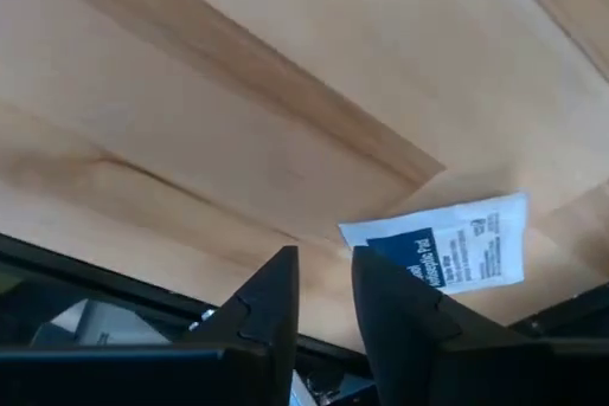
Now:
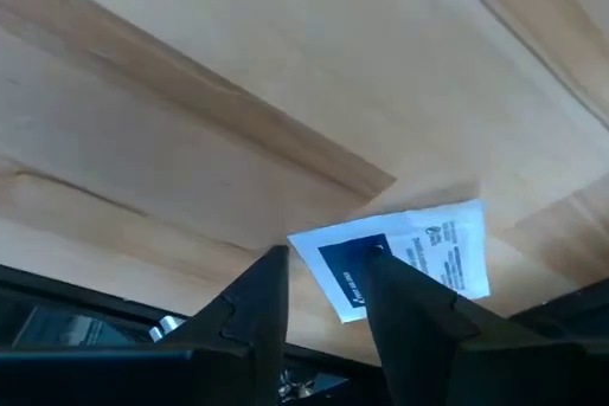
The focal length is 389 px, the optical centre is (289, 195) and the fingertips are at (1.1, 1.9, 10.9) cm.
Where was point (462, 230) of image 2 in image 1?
[505, 221]
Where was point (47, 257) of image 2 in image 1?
[119, 246]
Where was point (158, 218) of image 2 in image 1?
[222, 206]
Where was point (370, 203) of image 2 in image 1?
[419, 191]
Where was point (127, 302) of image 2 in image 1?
[173, 295]
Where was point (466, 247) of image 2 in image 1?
[506, 238]
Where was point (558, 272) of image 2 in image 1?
[589, 264]
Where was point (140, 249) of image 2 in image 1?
[199, 238]
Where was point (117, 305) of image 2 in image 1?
[163, 299]
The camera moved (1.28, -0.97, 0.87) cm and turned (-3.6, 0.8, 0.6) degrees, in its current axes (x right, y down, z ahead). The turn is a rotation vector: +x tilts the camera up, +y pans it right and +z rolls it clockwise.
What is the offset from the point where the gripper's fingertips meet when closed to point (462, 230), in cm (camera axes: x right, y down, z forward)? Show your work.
Match in image 1: (505, 221)
Lens distortion: small
Without the rotation = (505, 221) rotated by (3.6, -0.8, -0.6) degrees = (498, 194)
Parallax in x = 498 - 462 = 36 px
Pixels from centre = 498 - 289 = 209 px
Depth = (focal length × move right - pixels from centre × move ahead) / parallax = (389 × 1.28 - 209 × 0.87) / 36 = (497.92 - 181.83) / 36 = 316.09 / 36 = 8.8 cm
Right of the camera = (x - centre x) × depth / focal length = (462 - 289) × 8.8 / 389 = 3.9 cm
Down from the camera = (y - centre y) × depth / focal length = (230 - 195) × 8.8 / 389 = 0.8 cm
Offset = (right, down, depth) - fingertips = (3.9, 0.8, 8.8) - (1.1, 1.9, 10.9) = (2.8, -1.1, -2.1) cm
If I closed now, would that point be between the fingertips? maybe
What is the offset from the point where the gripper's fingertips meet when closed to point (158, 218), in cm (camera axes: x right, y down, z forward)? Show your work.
Match in image 1: (222, 206)
Lens distortion: small
Without the rotation = (222, 206) rotated by (3.6, -0.8, -0.6) degrees = (216, 182)
Parallax in x = 216 - 158 = 58 px
Pixels from centre = 216 - 289 = -73 px
Depth = (focal length × move right - pixels from centre × move ahead) / parallax = (389 × 1.28 - (-73) × 0.87) / 58 = (497.92 - (-63.51)) / 58 = 561.43 / 58 = 9.7 cm
Right of the camera = (x - centre x) × depth / focal length = (158 - 289) × 9.7 / 389 = -3.3 cm
Down from the camera = (y - centre y) × depth / focal length = (218 - 195) × 9.7 / 389 = 0.6 cm
Offset = (right, down, depth) - fingertips = (-3.3, 0.6, 9.7) - (1.1, 1.9, 10.9) = (-4.4, -1.3, -1.2) cm
If I closed now, would that point be between the fingertips? maybe
